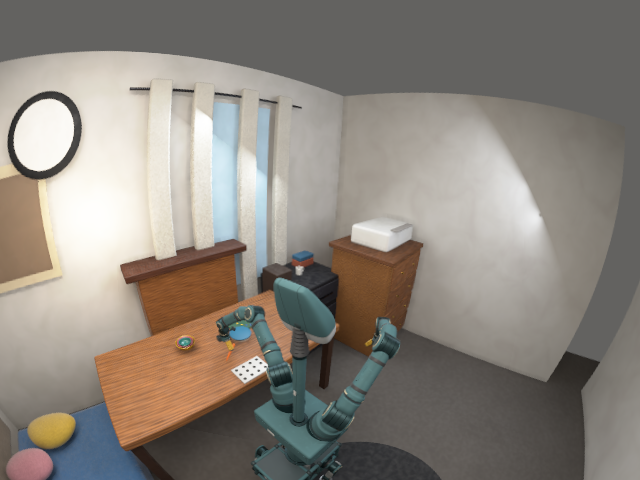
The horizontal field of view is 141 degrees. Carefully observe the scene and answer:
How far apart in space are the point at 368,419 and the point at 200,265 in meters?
1.98

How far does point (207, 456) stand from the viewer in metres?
1.39

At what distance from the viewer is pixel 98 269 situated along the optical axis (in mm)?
1476

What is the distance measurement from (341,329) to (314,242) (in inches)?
46.57

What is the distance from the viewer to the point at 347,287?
8.856 ft

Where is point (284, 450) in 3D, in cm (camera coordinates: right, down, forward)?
(-21.4, 126.8, 119.5)

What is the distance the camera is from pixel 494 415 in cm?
173.0

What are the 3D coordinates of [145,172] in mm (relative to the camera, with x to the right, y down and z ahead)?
(-1335, -516, 1630)

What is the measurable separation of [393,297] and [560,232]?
1906mm

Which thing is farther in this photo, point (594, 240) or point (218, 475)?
point (594, 240)

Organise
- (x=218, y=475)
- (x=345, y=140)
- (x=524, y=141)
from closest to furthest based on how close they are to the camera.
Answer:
(x=218, y=475) → (x=524, y=141) → (x=345, y=140)

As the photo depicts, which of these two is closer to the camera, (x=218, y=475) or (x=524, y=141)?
(x=218, y=475)

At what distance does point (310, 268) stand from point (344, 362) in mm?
1120

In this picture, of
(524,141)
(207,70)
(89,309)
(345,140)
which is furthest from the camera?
(345,140)

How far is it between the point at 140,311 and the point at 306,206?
216.9 centimetres

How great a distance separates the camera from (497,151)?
207.7 cm

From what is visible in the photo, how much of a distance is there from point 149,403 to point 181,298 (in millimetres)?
969

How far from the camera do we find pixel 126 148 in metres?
1.46

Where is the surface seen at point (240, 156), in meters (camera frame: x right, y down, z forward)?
(-0.703, -0.738, 2.142)

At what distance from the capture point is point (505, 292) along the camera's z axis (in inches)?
89.53

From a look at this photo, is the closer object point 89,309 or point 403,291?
point 89,309

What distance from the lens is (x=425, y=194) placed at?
106.98 inches

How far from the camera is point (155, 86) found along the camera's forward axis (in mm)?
1378
